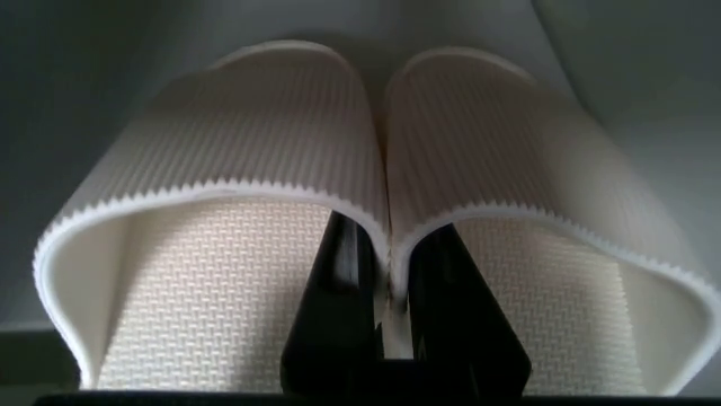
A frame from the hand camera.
i need the depth for the spot at pixel (685, 96)
In mm, please.
168
how far is the spot at pixel (642, 130) from the spot at pixel (501, 36) in real life
In mm, please.
88
How far away from the viewer does the spot at pixel (371, 44) sit in mm?
189
Camera-to-spot at pixel (678, 87) range in mm?
171
What's the spatial distance between the spot at pixel (685, 96) and the spot at pixel (55, 36) in mm?
301
